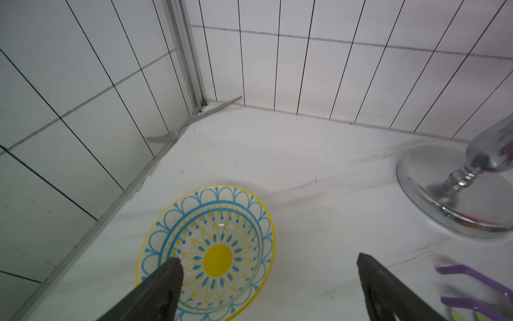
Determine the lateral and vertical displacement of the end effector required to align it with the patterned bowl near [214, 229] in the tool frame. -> left: 6.0 centimetres, then down: 7.7 centimetres
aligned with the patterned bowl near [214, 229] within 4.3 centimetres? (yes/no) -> no
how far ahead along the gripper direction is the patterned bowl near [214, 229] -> 9.5 centimetres
